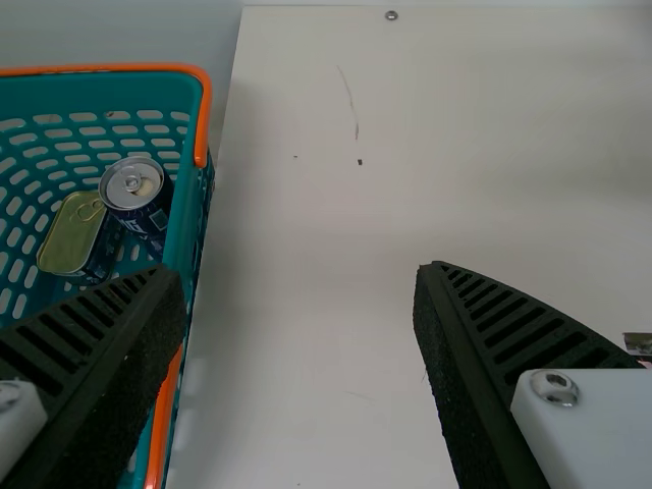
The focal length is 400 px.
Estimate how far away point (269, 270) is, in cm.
31.1
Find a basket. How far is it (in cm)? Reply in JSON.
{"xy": [71, 119], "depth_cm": 39.7}
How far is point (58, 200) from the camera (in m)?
0.467
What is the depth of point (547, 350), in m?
0.078
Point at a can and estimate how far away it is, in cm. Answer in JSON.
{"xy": [137, 188], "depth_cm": 33.3}
